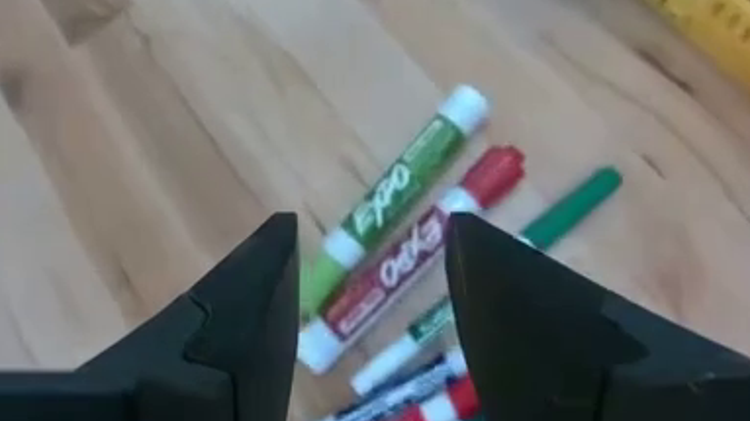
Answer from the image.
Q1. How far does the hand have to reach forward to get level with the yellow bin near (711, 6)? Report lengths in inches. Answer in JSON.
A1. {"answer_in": 5.9}

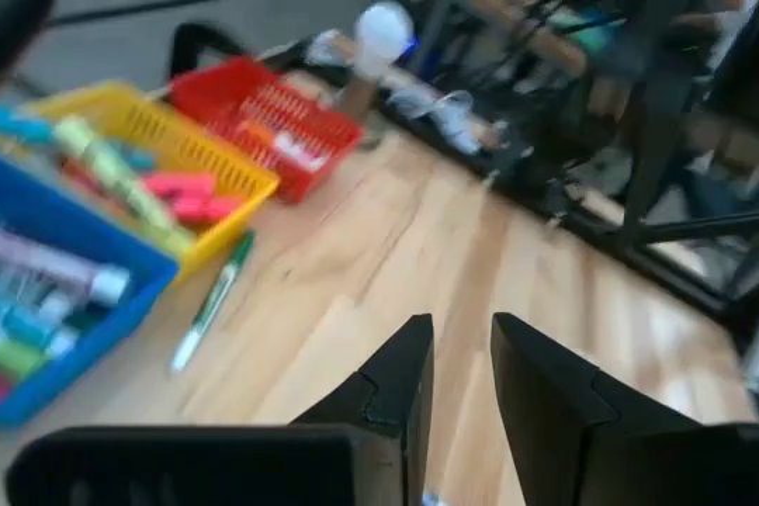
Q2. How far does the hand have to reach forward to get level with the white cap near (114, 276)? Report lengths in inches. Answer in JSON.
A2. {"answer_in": 5.9}

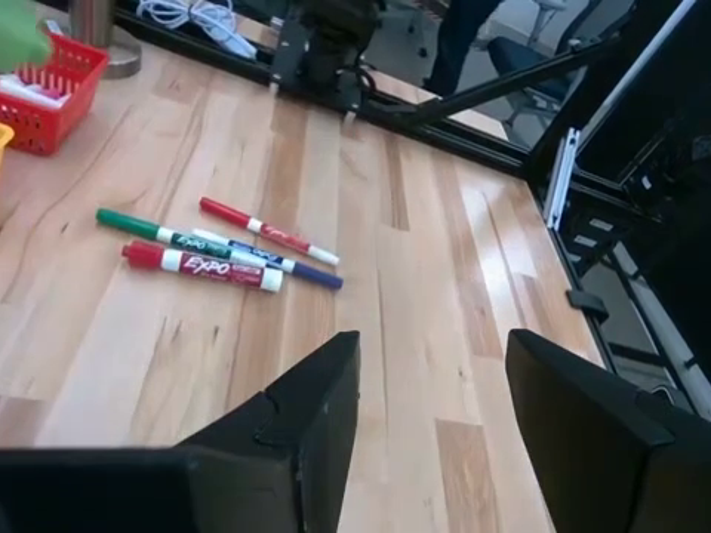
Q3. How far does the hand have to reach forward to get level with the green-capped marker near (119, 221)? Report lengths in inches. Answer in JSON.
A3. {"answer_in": 10.8}

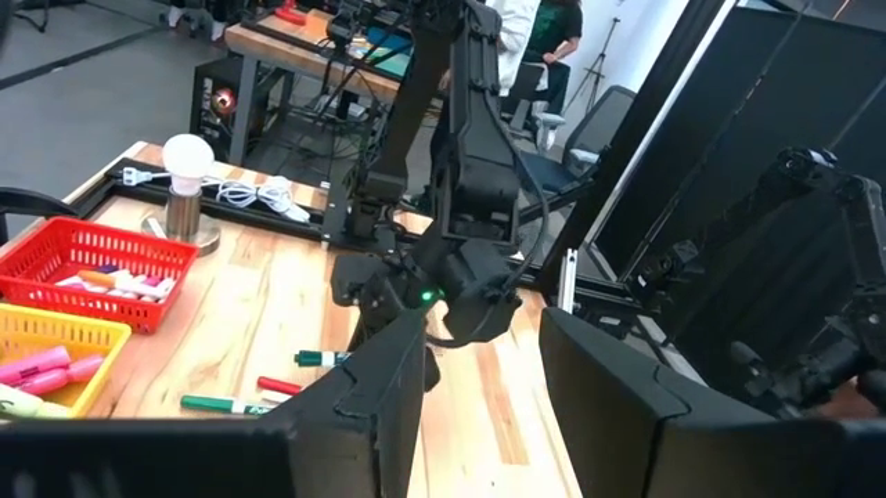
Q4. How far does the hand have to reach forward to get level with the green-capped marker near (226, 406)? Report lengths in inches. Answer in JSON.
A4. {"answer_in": 10.4}

